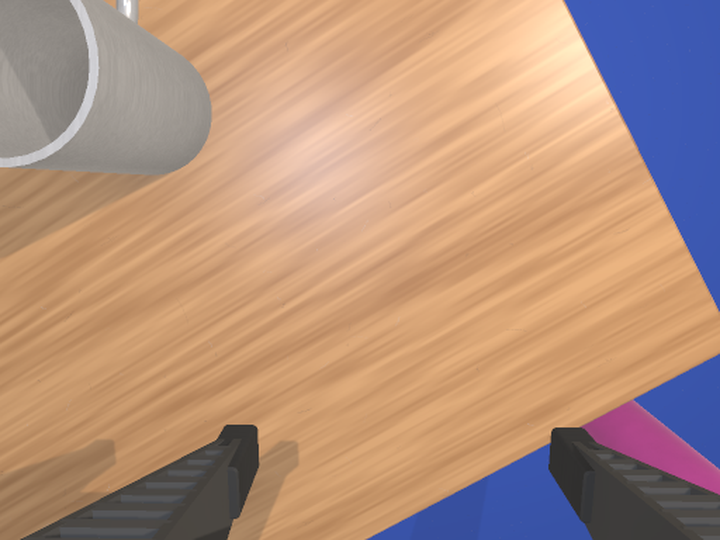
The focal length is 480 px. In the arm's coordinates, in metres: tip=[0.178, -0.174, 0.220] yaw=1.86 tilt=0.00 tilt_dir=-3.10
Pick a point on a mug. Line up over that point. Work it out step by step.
Mug: at (123, 97)
Going straight down, the gripper lands at: (384, 311)
Error right in the image: about -0.099 m
Error up in the image: about 0.103 m
Image right, in the arm's axes = (cos(yaw), sin(yaw)) = (cos(1.86), sin(1.86)) = (-0.285, 0.958)
Image up, in the arm's axes = (-sin(yaw), cos(yaw)) = (-0.958, -0.285)
Move = error right * image right + error up * image up = -0.099 * (-0.285, 0.958) + 0.103 * (-0.958, -0.285) = (-0.070, -0.124) m
New position = tip + move = (0.178, -0.174) + (-0.070, -0.124) = (0.108, -0.298) m
Length of the move = sqrt((-0.070)^2 + (-0.124)^2) = 0.142 m
Lined up already (within 0.02 m)? 0.142 >= 0.02, so no
